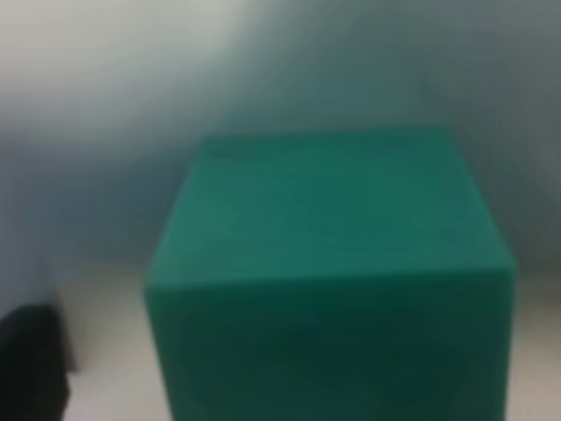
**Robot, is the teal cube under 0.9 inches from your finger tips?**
no

